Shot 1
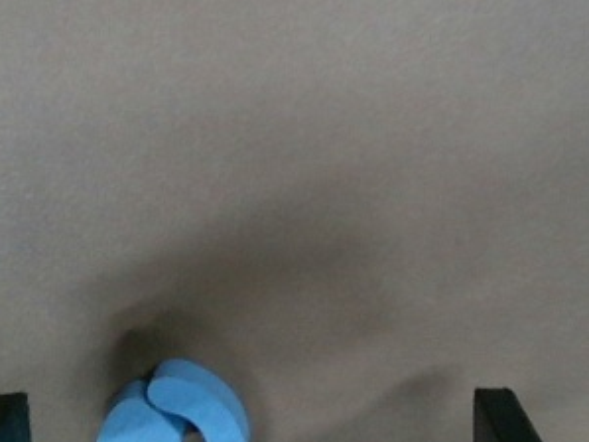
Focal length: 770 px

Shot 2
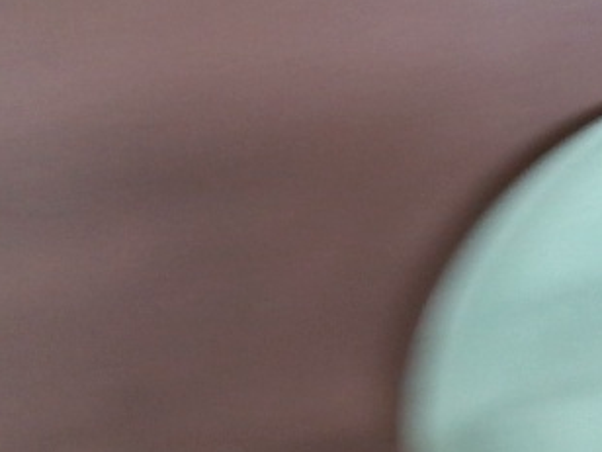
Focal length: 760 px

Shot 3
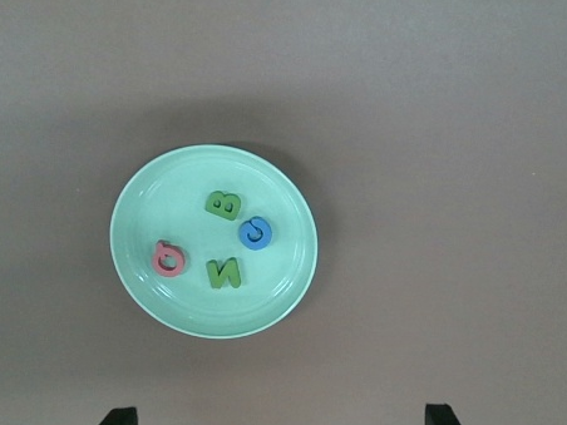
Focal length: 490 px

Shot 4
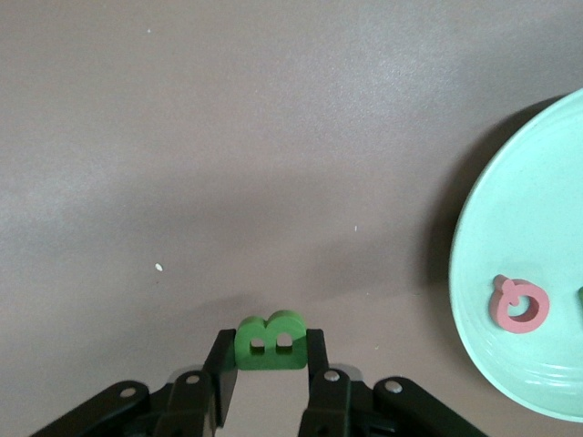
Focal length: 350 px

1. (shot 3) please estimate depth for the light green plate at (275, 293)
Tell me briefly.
It's 499 mm away.
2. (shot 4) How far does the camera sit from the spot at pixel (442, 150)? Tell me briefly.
I'd estimate 201 mm.
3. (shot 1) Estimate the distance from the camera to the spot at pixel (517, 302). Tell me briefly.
I'd estimate 166 mm.
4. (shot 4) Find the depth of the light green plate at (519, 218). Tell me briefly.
It's 205 mm away.
